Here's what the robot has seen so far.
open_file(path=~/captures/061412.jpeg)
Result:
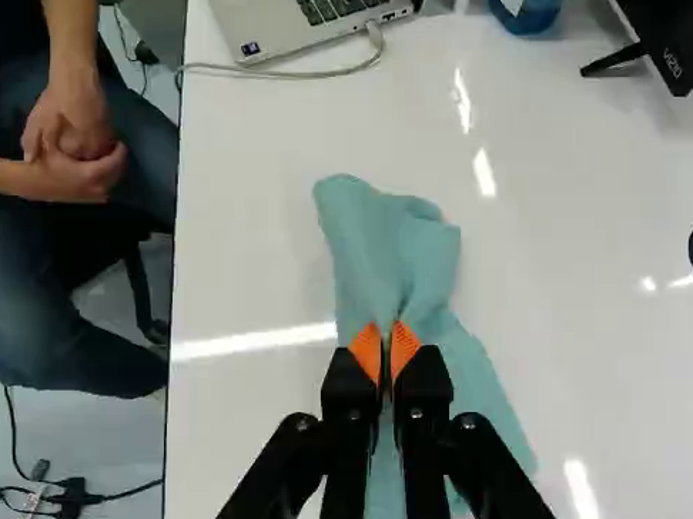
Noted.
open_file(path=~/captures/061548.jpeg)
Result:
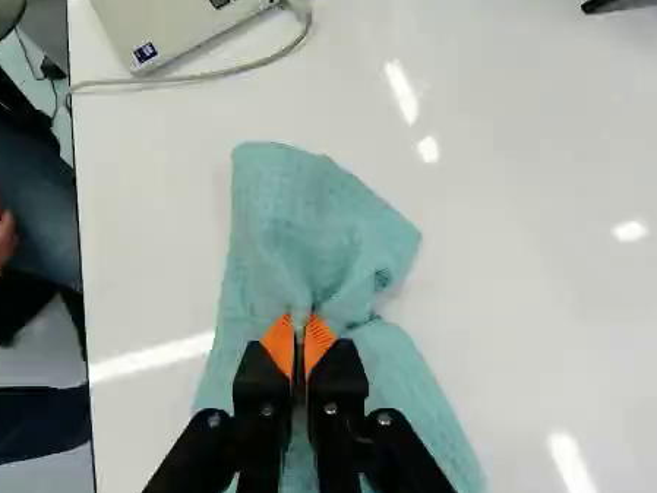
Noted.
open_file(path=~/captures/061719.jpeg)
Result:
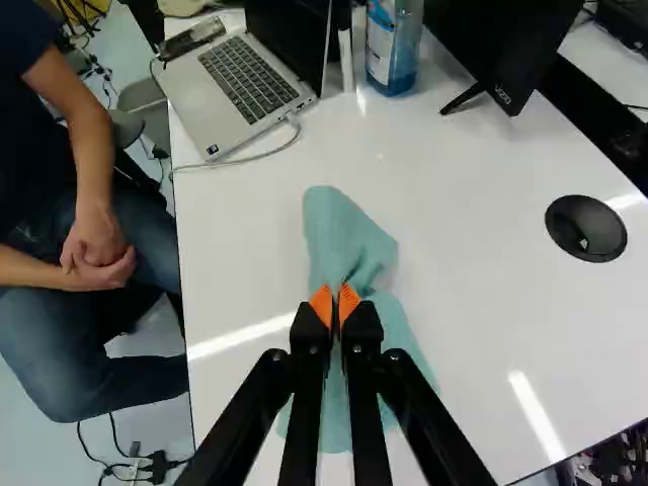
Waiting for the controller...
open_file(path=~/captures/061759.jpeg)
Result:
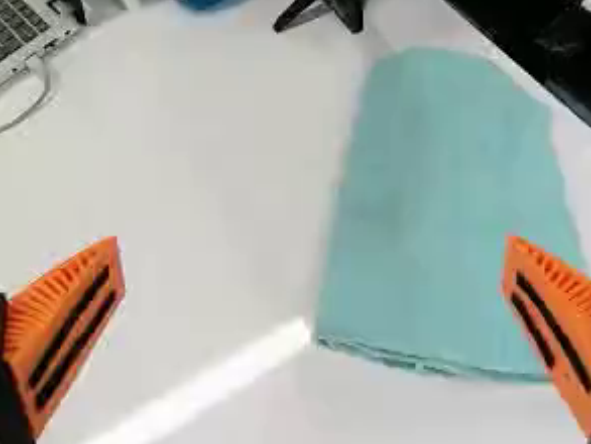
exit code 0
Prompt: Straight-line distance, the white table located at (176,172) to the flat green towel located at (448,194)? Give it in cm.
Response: Roughly 22.0 centimetres in a straight line.

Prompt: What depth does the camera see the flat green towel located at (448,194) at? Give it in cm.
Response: It's 34.4 centimetres away.

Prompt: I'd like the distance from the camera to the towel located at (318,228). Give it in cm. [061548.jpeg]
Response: The towel located at (318,228) sits about 19.8 centimetres away.

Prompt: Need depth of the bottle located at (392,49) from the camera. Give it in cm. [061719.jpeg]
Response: It's about 34.1 centimetres away.

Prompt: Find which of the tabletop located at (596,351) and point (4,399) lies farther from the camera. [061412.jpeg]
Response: Point (4,399) is deeper.

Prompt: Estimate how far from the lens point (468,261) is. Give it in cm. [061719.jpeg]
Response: Depth: 28.4 centimetres.

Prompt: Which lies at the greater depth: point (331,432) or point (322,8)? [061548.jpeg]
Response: Probably point (322,8).

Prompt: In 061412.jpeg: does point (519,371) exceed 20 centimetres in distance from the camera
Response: Yep

